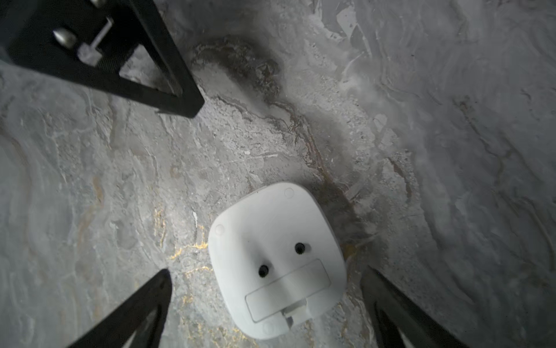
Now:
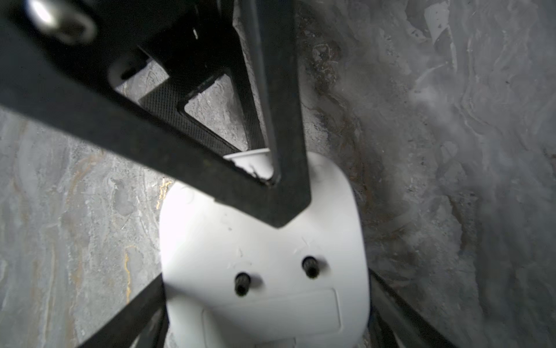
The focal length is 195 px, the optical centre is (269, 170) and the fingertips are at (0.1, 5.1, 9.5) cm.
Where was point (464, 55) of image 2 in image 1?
[375, 43]
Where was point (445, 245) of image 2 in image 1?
[395, 198]
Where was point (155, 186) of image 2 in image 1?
[150, 217]
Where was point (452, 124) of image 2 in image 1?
[378, 100]
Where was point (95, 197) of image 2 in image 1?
[101, 240]
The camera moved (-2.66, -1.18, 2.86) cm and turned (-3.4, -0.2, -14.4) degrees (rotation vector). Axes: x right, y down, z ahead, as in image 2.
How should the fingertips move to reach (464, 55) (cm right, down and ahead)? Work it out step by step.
Same point in image 1: (375, 43)
Lens distortion: small, but non-square pixels can throw off triangulation
Depth ≈ 16.1 cm
Right of the camera ≈ 16.2 cm
Down from the camera ≈ -8.9 cm
From the fingertips = (right, down, depth) - fingertips = (16.2, -8.9, 16.1) - (0.1, 5.1, 9.5) = (16.1, -14.0, 6.6) cm
Between the fingers? no
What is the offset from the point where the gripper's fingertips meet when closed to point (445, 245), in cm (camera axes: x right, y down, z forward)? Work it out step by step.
Same point in image 1: (395, 198)
Lens distortion: small
Corrected for the turn = (395, 198) rotated by (3.4, 0.2, 14.4) degrees = (385, 217)
Disparity in x = 385 - 445 = -60 px
Pixels from centre = 385 - 269 = 116 px
Depth = (focal length * move right - pixels from centre * move ahead) / disparity = (195 * (-2.66) - 116 * 2.86) / (-60) = (-518.7 - 331.76) / (-60) = -850.46 / (-60) = 14.2 cm
Right of the camera ≈ 12.9 cm
Down from the camera ≈ 5.1 cm
From the fingertips = (right, down, depth) - fingertips = (12.9, 5.1, 14.2) - (0.1, 5.1, 9.5) = (12.8, 0.0, 4.7) cm
Between the fingers? no
